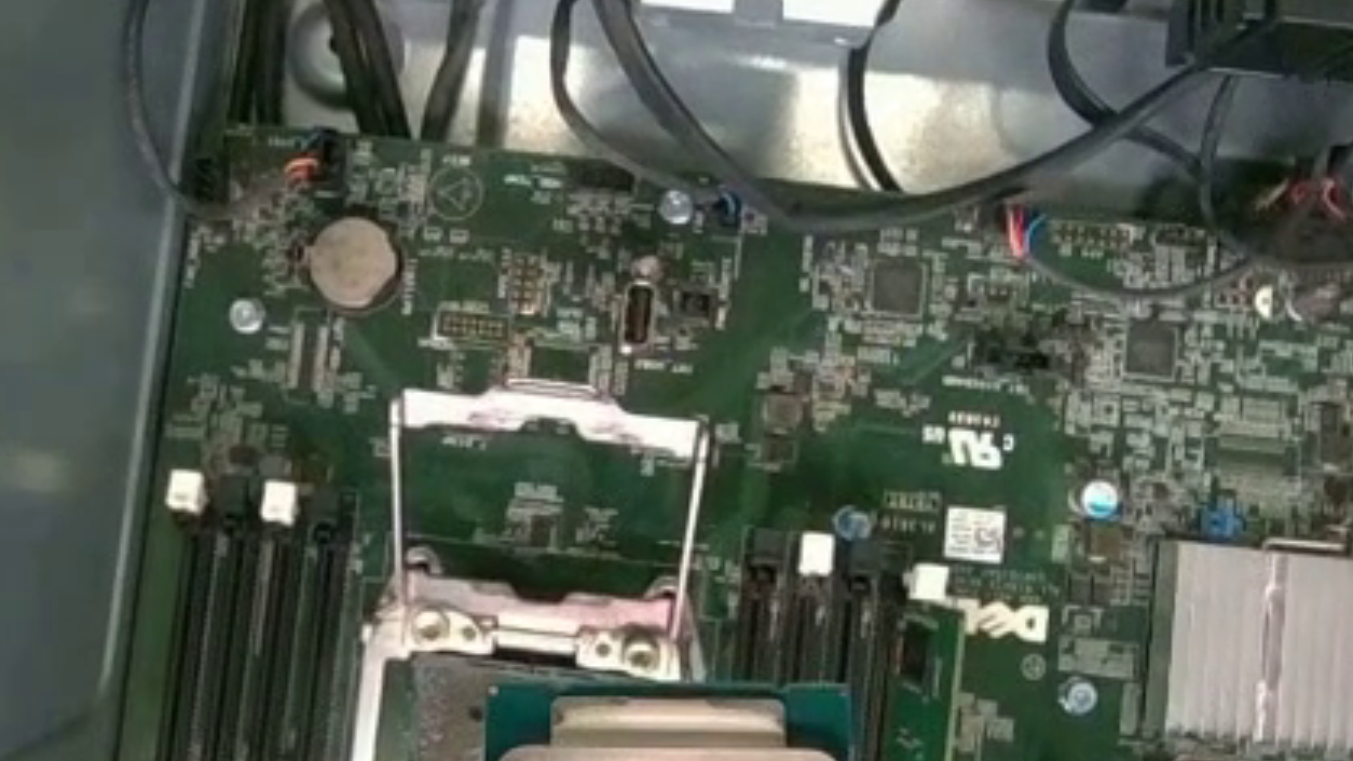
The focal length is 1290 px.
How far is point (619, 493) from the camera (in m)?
0.29
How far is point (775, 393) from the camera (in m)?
0.29
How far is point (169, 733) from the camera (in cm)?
28.2
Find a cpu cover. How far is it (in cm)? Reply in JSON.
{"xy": [555, 474], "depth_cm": 28.9}
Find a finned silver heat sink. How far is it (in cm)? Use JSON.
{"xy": [1257, 642], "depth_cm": 27.1}
